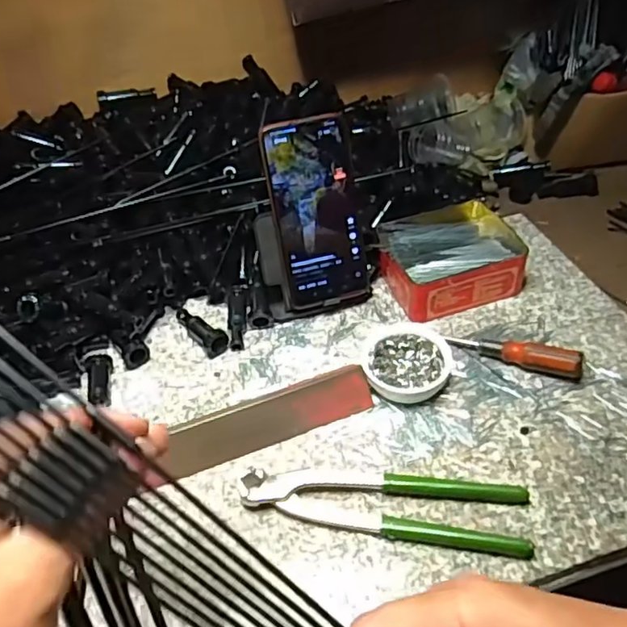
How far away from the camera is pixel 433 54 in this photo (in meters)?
0.814

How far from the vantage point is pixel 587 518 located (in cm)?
41.0

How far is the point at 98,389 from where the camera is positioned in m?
0.509

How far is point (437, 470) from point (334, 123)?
0.988ft

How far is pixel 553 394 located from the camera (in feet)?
1.592

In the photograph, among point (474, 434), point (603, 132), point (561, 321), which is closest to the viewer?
point (474, 434)

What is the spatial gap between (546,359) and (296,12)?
17.19 inches

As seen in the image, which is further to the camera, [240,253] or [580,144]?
[580,144]

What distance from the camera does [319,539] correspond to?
413 mm

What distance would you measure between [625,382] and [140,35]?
2.001ft

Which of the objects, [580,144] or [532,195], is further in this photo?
[580,144]

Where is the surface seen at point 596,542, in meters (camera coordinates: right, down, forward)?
(0.188, 0.152, 0.398)

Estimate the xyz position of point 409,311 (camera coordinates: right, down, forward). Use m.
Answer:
(0.091, -0.002, 0.555)

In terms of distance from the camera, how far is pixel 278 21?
27.59 inches

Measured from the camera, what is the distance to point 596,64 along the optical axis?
2.200 feet

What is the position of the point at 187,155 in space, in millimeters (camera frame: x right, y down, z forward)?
(-139, -175, 640)

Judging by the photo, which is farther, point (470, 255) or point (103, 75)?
point (103, 75)

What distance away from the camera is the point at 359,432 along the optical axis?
1.560ft

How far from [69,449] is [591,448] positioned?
0.389m

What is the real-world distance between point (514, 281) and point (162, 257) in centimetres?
34.2

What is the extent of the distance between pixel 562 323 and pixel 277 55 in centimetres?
46.7

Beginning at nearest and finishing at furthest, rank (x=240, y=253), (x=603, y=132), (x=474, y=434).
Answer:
(x=474, y=434) → (x=240, y=253) → (x=603, y=132)

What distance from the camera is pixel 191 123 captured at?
0.658 metres
